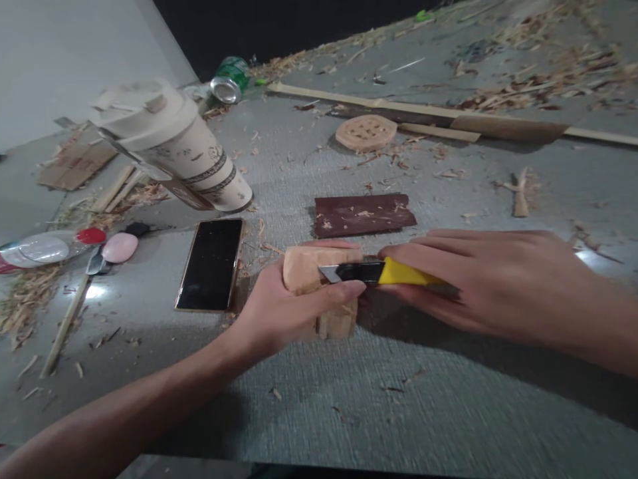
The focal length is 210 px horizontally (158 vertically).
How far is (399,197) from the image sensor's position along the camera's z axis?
10.89 inches

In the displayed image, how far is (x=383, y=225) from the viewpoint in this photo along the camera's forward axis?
256 mm

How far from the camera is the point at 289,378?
0.671 ft

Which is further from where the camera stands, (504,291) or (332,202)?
(332,202)

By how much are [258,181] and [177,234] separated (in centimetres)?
17.1

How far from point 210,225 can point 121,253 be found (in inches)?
6.13

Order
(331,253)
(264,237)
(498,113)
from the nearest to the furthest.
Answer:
(331,253) < (264,237) < (498,113)

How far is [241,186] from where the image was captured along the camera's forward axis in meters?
0.267

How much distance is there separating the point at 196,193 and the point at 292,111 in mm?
318

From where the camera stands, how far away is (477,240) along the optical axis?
161mm

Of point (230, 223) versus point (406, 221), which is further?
point (230, 223)

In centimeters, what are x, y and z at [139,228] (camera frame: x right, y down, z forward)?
(-29.7, -2.4, 30.6)

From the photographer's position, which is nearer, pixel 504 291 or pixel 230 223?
pixel 504 291

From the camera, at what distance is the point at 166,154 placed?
0.166 m

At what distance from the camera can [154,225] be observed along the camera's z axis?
0.311 metres

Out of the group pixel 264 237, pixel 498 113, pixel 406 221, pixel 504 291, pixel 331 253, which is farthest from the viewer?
pixel 498 113

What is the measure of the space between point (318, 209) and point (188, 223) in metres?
0.209

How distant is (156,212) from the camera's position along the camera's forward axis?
1.077 ft

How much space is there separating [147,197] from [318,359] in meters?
0.432

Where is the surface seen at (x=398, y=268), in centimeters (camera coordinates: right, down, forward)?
(6.1, 3.0, 17.6)

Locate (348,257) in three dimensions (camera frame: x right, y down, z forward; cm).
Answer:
(2.3, 1.9, 18.0)

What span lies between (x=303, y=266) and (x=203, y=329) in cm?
18.1

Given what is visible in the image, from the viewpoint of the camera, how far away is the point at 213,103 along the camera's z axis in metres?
0.437
